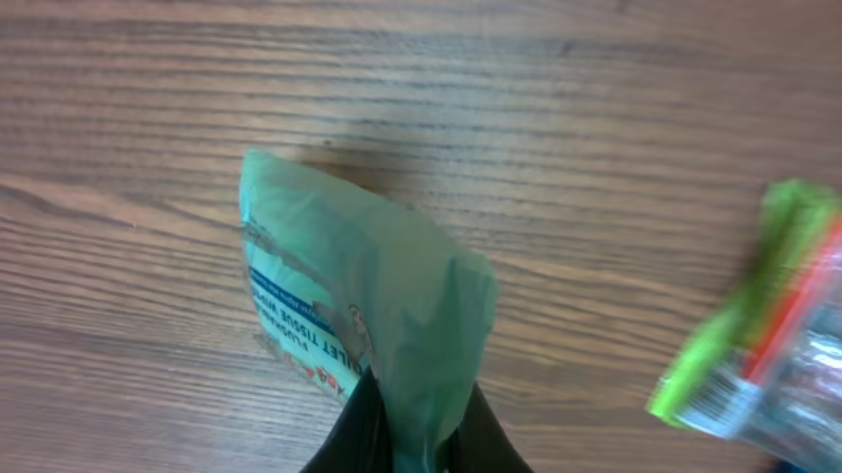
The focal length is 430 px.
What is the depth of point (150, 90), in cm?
19.6
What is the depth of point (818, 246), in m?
0.198
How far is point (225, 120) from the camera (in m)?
0.201
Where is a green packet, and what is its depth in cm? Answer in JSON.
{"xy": [799, 204], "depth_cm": 21.4}
